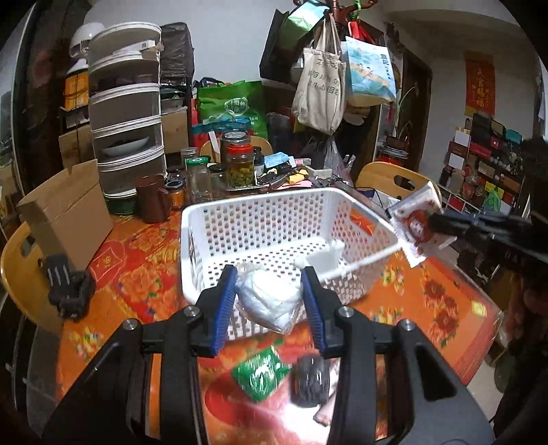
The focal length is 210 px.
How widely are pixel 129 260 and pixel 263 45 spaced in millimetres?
1574

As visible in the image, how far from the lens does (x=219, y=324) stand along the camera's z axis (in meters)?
0.08

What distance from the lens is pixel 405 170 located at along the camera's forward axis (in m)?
0.73

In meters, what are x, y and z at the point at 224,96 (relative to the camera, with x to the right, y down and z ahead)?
(-0.239, -0.657, 1.000)

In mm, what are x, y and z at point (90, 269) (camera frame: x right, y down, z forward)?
(-401, 121, 338)

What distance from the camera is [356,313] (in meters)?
0.07

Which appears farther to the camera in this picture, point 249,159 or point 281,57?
point 281,57

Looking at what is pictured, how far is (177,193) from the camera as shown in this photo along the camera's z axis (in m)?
0.55

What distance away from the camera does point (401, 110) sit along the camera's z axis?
1886 millimetres

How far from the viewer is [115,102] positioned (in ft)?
1.26

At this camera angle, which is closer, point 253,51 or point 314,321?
point 314,321

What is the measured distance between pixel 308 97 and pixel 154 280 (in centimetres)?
90.7

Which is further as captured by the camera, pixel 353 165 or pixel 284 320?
pixel 353 165

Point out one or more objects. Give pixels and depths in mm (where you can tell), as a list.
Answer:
- brown mug [152,199]: 485 mm
- green packet [260,373]: 208 mm
- white perforated basket [212,219]: 368 mm
- black mesh ball [310,380]
- cardboard box [65,212]
- black clamp [67,289]

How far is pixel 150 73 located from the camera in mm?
446

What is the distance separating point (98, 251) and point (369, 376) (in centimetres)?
57.2

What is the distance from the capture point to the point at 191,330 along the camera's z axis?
70 millimetres

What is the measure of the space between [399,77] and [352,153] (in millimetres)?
1732
